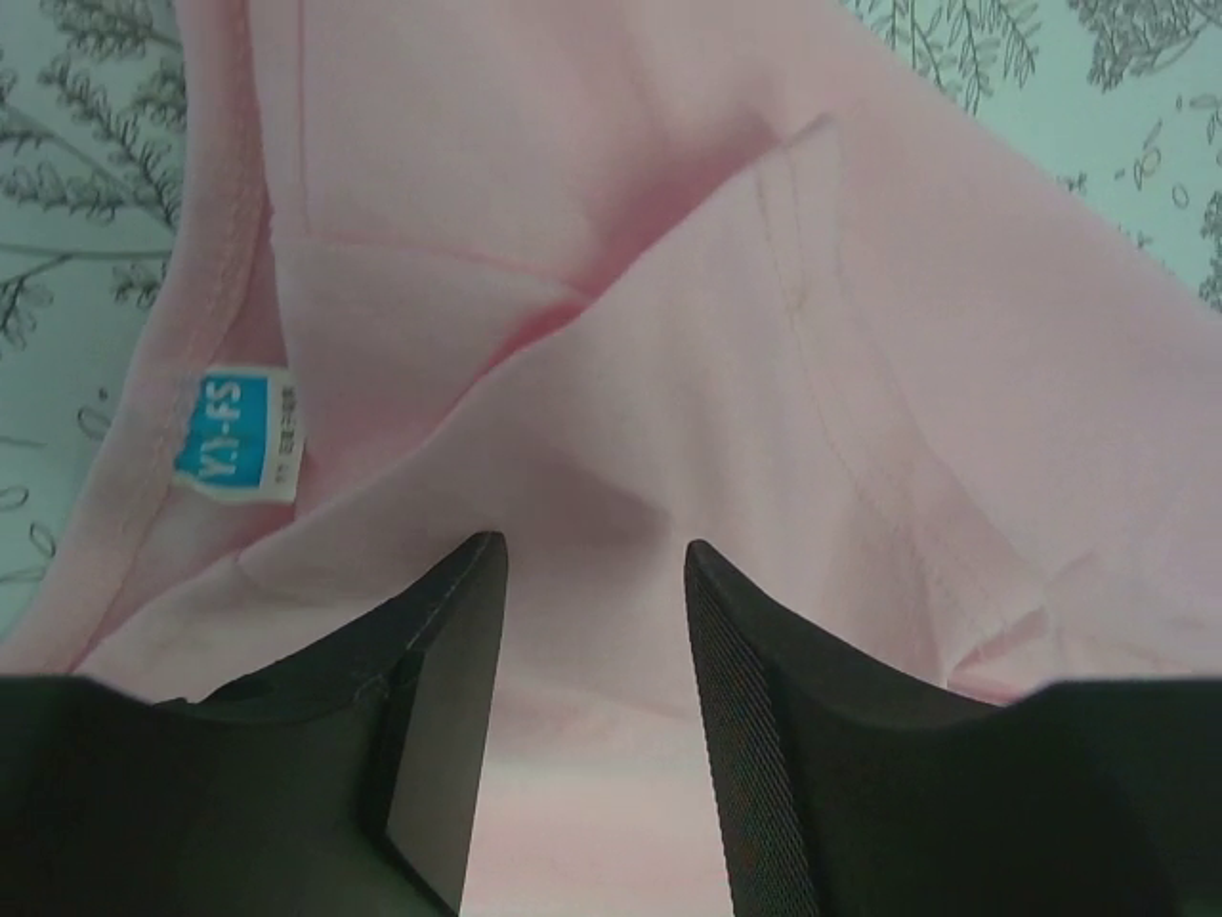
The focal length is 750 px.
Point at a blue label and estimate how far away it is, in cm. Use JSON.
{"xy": [222, 453], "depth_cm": 13.9}
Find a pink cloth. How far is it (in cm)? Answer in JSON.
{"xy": [617, 281], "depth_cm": 13.8}
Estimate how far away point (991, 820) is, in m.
0.04
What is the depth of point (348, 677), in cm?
7.9
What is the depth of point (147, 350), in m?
0.13
